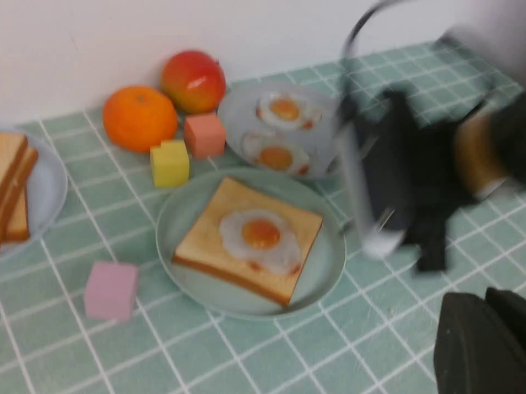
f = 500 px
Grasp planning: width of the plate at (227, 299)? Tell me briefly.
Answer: My estimate is 188 mm.
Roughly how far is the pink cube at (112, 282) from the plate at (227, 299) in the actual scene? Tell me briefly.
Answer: Close to 102 mm.
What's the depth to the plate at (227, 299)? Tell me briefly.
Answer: The camera is 450 mm from the plate at (227, 299).
